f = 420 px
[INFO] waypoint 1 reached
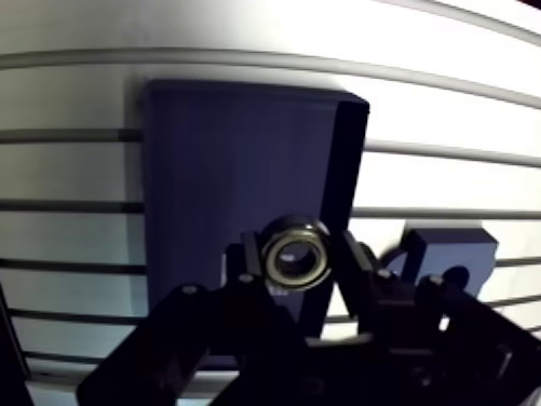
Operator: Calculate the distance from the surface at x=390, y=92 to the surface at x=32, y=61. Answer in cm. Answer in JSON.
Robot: {"estimate_cm": 22.9}
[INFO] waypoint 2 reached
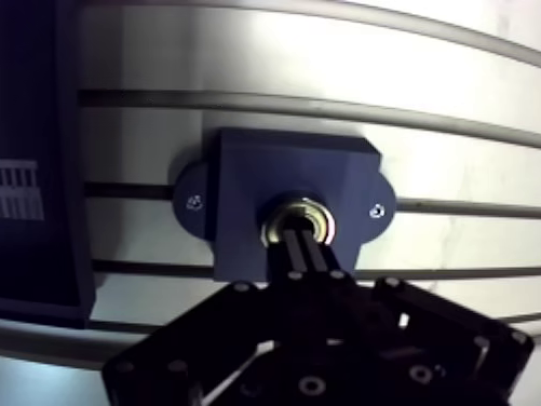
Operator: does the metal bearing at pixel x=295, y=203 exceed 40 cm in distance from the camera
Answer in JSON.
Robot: {"estimate": false}
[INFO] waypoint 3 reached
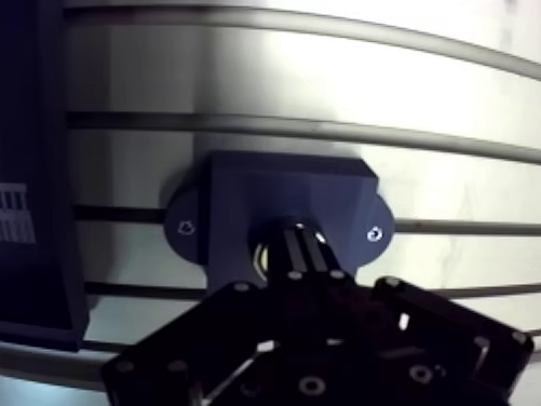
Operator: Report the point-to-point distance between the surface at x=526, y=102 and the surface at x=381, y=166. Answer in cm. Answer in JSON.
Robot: {"estimate_cm": 9.8}
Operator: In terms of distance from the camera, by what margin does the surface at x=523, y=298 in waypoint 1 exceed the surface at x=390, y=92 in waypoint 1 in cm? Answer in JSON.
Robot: {"estimate_cm": 12.3}
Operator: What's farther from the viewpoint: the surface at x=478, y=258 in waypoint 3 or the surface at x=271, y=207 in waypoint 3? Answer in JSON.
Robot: {"estimate": "surface at x=478, y=258 in waypoint 3"}
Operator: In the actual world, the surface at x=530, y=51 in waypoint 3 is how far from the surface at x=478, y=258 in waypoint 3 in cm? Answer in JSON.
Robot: {"estimate_cm": 13.1}
